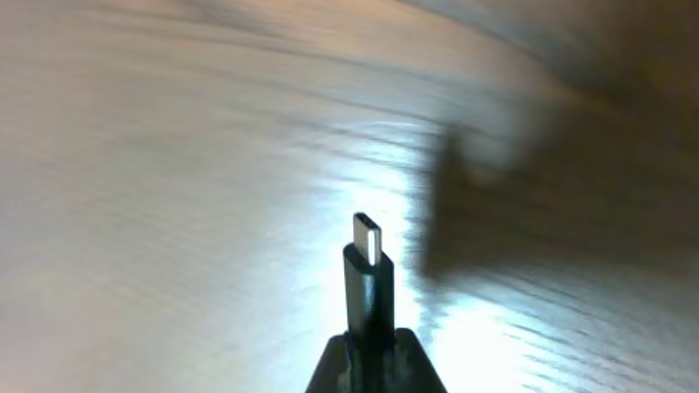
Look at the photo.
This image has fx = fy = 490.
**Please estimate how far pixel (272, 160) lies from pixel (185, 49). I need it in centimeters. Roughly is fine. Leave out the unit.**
3

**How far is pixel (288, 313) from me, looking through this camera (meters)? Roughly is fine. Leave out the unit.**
0.13

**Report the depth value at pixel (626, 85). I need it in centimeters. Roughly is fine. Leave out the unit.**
8

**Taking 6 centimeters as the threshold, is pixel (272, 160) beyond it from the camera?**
yes

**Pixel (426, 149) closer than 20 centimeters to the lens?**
yes

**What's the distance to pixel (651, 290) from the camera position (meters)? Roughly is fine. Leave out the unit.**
0.09

